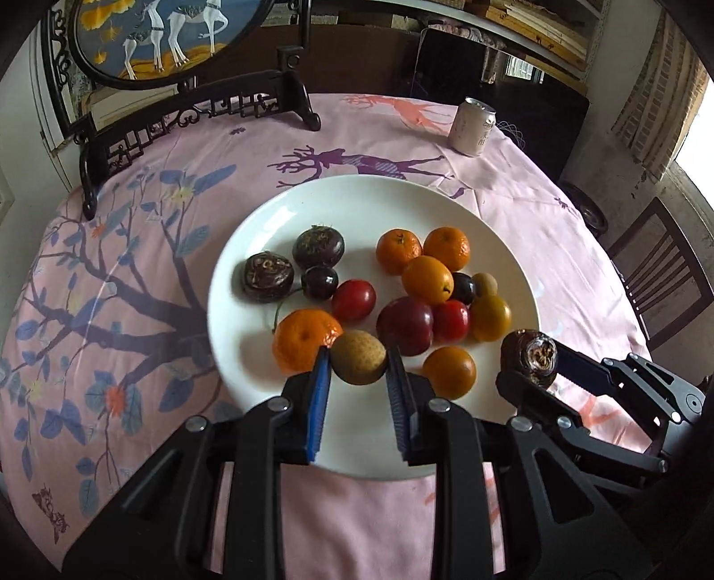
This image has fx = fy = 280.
<question>Guess how far point (x=197, y=194) is from the lens. Round it.</question>
<answer>26 cm</answer>
<question>Could you estimate how far point (x=564, y=395) is from the camera? Round it.</question>
<answer>18 cm</answer>
<question>ok so point (x=461, y=113) and point (x=483, y=318), which one is further away from the camera in this shot</question>
<answer>Point (x=461, y=113)</answer>
<question>What's the camera's distance to point (x=460, y=427)? Round it.</question>
<answer>7 cm</answer>
<question>In this picture, how far from the camera is point (x=500, y=168)? Round it.</question>
<answer>38 cm</answer>
<question>Please tell me the depth of point (x=496, y=167) as seen from the camera. Round it.</question>
<answer>38 cm</answer>
